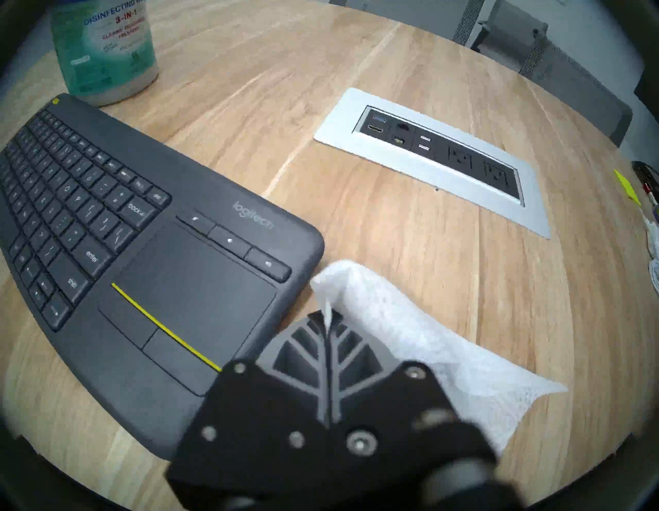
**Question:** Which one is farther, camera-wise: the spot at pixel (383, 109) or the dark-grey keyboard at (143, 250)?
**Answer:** The spot at pixel (383, 109) is deeper.

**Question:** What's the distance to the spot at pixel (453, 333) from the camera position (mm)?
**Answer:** Somewhere near 136 mm.

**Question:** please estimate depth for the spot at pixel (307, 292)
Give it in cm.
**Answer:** That's 14.8 cm.

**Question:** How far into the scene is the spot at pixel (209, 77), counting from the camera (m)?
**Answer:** Its depth is about 0.256 m.

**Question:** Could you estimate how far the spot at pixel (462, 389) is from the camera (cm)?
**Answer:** Somewhere near 12.7 cm.

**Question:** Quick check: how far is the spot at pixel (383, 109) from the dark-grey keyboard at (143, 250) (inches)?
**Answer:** That's roughly 10.6 in.

